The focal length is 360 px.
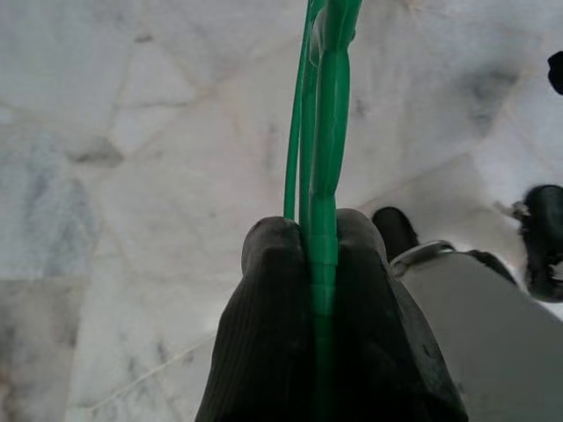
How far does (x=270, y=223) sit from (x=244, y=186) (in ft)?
1.897

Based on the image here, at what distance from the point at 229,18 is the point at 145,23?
16.0cm

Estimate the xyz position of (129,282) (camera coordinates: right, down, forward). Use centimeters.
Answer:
(-30.2, 14.3, 69.0)

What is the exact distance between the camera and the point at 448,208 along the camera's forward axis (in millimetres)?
610

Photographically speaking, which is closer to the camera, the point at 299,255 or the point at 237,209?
the point at 299,255

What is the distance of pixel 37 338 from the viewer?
0.728m

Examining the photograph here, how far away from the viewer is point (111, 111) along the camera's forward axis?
2.228 ft

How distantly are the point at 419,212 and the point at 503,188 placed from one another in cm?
14.5

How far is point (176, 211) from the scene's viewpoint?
0.673 meters

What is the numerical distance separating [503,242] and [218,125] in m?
0.540

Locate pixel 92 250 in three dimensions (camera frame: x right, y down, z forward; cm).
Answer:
(-38.0, 8.1, 69.9)

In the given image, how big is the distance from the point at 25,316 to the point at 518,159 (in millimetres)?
990

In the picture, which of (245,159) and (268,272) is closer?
(268,272)

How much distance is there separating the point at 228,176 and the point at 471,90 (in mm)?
447

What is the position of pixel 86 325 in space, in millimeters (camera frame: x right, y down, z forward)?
(-397, 233, 707)

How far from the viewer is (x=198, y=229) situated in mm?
669

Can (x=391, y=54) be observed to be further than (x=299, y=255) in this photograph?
Yes

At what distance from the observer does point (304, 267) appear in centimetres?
6.9

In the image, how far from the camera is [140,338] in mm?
688

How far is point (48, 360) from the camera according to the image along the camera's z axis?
0.725 metres

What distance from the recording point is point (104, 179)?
68.9 cm
